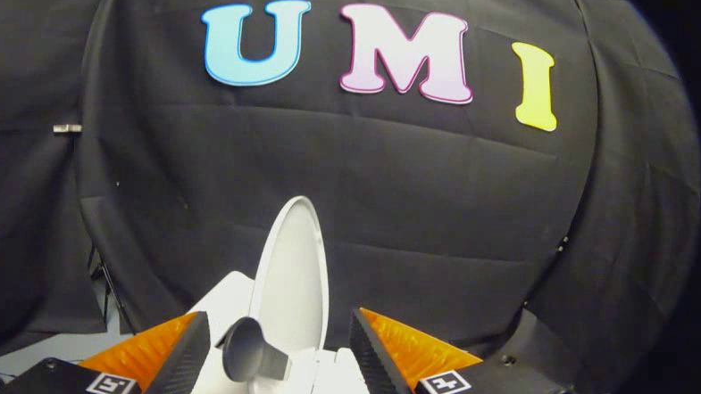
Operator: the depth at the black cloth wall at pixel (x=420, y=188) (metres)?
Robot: ~0.760 meters.
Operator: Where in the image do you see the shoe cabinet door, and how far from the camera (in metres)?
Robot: I'd need a view that shows the shoe cabinet door, and this one doesn't.
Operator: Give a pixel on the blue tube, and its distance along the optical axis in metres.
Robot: I can't answer that: there isn't a blue tube in the photo.
